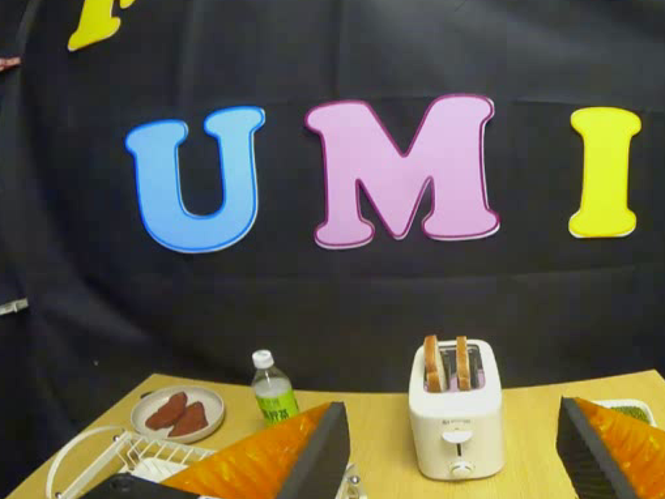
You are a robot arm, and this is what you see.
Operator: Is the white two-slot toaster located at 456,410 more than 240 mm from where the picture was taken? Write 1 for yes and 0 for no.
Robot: 1
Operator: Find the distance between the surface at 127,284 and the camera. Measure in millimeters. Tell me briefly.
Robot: About 952 mm.
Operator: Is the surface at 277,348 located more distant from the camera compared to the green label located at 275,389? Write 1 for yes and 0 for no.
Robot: 1
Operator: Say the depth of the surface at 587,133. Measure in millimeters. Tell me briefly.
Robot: 696 mm from the camera.
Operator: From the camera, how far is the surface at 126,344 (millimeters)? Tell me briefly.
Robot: About 1011 mm.
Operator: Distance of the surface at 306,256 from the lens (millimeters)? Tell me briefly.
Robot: I'd estimate 844 mm.
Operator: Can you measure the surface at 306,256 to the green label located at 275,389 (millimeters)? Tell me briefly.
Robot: 325 mm
